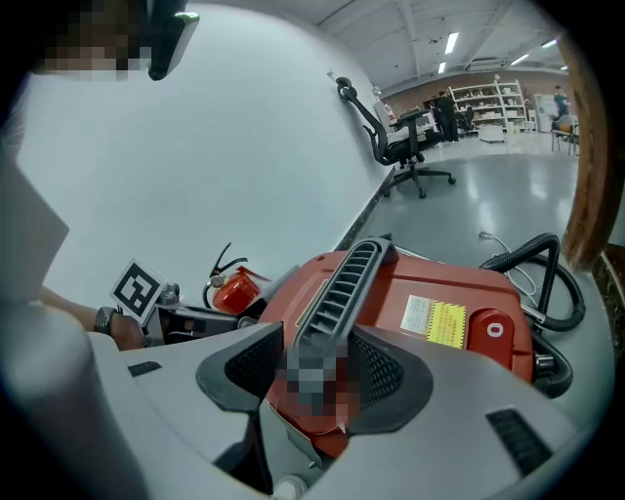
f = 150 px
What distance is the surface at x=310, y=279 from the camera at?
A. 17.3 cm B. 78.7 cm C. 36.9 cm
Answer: A. 17.3 cm
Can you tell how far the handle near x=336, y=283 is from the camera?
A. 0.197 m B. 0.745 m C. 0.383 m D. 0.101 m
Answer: D. 0.101 m
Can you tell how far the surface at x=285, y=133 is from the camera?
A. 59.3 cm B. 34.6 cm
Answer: A. 59.3 cm
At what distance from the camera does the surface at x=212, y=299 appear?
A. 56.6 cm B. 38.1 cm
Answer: B. 38.1 cm
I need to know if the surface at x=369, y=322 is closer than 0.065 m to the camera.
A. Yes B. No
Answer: B. No
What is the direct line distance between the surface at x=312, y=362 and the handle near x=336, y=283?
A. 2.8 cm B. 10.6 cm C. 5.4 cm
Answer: C. 5.4 cm
